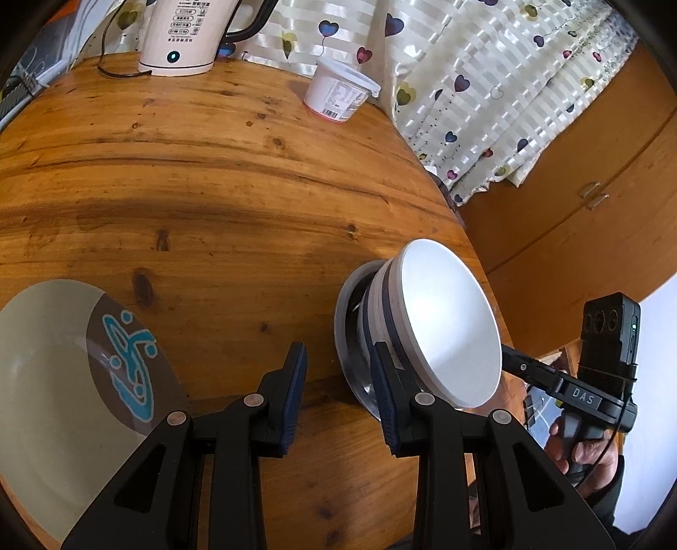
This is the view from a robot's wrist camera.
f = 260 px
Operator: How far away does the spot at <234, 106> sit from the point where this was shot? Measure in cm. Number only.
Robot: 27
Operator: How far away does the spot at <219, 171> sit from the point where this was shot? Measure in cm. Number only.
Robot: 21
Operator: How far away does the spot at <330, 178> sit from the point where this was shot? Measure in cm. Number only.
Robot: 28
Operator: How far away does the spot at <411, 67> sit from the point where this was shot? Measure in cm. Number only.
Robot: 43
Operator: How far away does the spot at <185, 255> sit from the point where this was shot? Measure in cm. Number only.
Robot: 16
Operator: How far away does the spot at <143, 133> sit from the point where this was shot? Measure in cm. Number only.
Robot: 18
